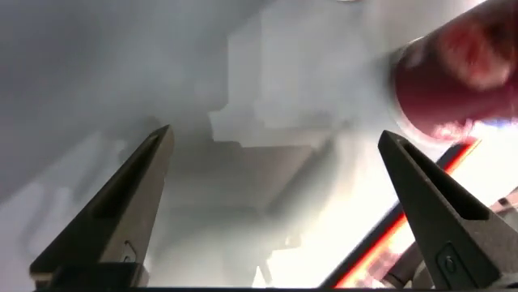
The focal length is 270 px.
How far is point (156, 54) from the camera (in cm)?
14.4
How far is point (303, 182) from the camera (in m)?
0.149
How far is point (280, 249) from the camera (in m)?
0.145
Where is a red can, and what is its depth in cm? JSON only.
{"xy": [456, 76], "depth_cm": 12.1}
